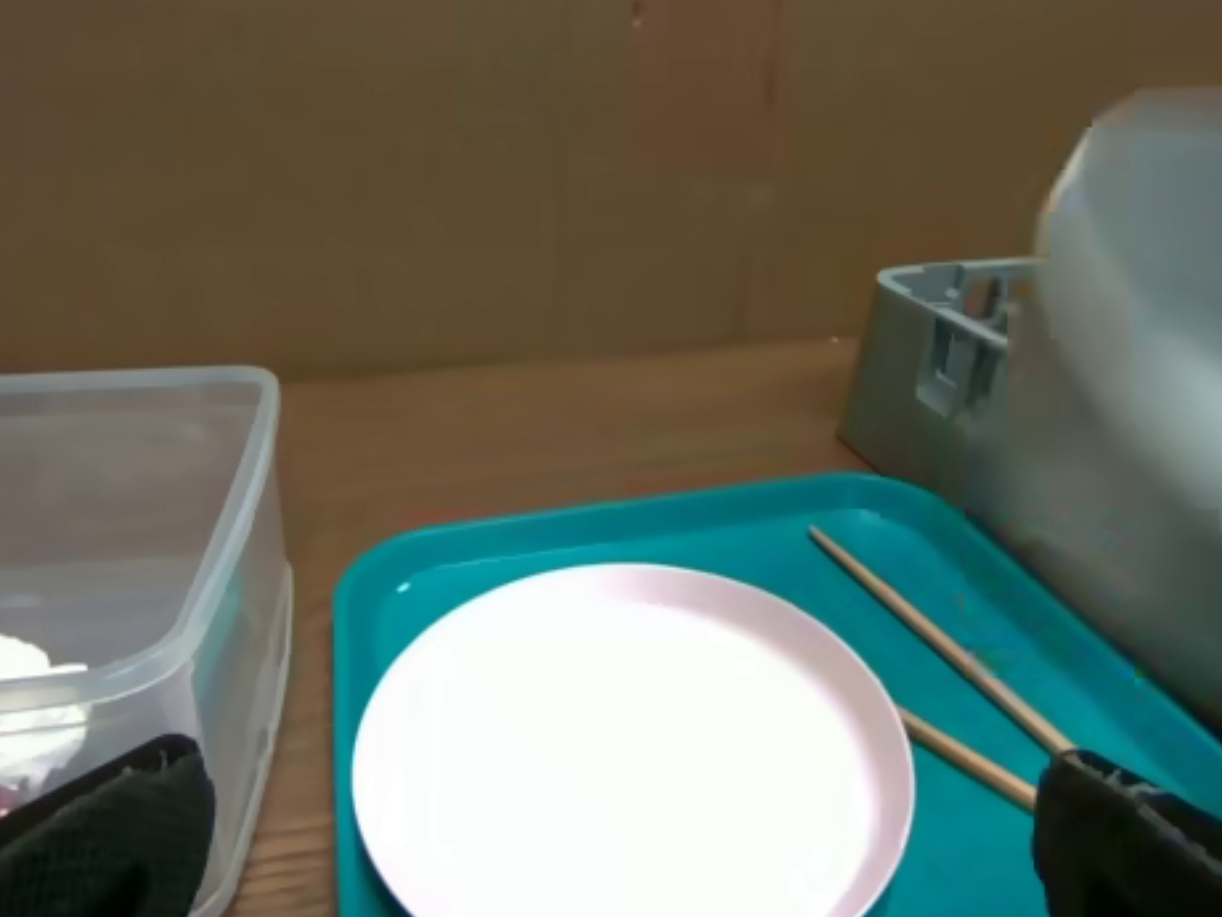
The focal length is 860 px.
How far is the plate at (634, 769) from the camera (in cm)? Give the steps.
True size: about 18.5 cm
Edge pixels: (353, 759), (910, 759)
Size in pixels = 910 - 353 = 557 px
Distance from the camera = focal length * true size / size in pixels = 860 * 18.5 / 557 = 28.6 cm
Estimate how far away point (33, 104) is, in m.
0.475
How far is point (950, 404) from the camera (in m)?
0.453
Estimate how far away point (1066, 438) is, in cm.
38.8
